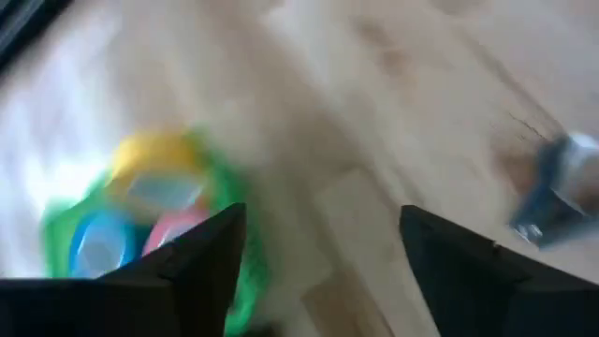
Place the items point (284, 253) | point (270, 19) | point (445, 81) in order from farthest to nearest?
point (270, 19) → point (284, 253) → point (445, 81)

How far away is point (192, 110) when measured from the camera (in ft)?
0.790

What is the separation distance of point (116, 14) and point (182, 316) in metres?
0.329

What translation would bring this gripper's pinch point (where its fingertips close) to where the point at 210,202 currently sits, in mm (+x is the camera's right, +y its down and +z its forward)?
(-60, -2, 55)

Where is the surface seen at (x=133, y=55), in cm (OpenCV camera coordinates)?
(-15.3, -10.5, 27.3)

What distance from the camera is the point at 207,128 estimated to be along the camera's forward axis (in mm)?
233

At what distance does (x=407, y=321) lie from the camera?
0.167m

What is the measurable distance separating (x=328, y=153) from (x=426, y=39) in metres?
0.091

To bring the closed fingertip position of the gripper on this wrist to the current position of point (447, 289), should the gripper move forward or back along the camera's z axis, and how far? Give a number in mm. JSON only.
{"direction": "back", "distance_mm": 31}

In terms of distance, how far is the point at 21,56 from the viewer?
0.337 meters

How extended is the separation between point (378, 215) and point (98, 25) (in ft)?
1.053

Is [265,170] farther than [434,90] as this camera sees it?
Yes

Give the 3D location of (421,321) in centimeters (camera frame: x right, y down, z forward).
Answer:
(6.6, 8.2, 16.4)

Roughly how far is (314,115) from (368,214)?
0.073 m

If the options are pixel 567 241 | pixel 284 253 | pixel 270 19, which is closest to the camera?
pixel 567 241

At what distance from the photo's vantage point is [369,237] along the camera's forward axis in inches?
7.09

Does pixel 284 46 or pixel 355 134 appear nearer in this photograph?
pixel 355 134

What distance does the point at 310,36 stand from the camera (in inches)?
8.32

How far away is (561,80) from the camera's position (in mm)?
156

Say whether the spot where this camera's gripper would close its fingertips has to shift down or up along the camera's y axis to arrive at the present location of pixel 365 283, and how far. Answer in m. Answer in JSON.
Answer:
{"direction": "down", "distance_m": 0.047}

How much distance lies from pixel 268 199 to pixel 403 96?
10.9cm

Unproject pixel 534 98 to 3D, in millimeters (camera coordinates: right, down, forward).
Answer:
(124, -38, 159)

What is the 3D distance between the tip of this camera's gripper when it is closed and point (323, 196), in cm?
8.4

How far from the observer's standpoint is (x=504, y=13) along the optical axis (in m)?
0.169

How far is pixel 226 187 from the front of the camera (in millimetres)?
198

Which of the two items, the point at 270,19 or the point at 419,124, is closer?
the point at 419,124

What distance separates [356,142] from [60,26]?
1.131 ft
